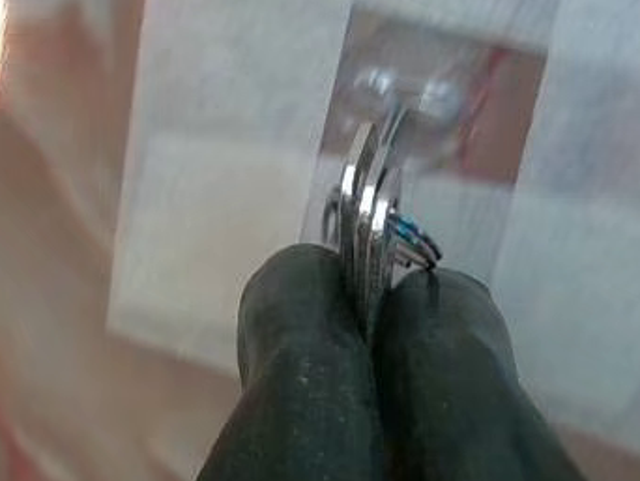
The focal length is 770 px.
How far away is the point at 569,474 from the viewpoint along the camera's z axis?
71 mm

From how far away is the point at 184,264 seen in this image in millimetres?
140

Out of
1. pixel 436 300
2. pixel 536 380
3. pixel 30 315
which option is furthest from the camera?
pixel 30 315

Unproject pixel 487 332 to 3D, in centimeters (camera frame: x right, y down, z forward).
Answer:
(2.3, 1.3, 10.5)

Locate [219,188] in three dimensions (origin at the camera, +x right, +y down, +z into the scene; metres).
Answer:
(-0.018, -0.009, 0.134)

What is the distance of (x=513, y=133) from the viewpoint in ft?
0.391

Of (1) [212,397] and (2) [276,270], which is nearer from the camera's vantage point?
(2) [276,270]

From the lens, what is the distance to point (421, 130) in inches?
4.82

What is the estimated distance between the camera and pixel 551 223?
122 millimetres

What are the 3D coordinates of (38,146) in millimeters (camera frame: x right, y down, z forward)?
(-53, -17, 141)

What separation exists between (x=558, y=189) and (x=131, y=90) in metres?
0.074

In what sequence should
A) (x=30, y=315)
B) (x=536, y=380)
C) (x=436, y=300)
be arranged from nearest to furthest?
(x=436, y=300)
(x=536, y=380)
(x=30, y=315)

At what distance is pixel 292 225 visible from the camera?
0.132 m

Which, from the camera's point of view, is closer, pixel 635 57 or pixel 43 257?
pixel 635 57

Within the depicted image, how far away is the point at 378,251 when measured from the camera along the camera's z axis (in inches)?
4.65

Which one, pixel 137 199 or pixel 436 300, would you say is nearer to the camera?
pixel 436 300

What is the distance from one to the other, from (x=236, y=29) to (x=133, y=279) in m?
0.051

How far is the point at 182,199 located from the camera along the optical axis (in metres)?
0.136

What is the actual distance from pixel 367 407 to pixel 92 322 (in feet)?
0.300

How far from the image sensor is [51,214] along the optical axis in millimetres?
144

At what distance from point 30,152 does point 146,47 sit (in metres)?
0.032

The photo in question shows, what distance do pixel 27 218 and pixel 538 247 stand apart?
0.312 ft

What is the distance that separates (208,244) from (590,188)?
0.217 ft
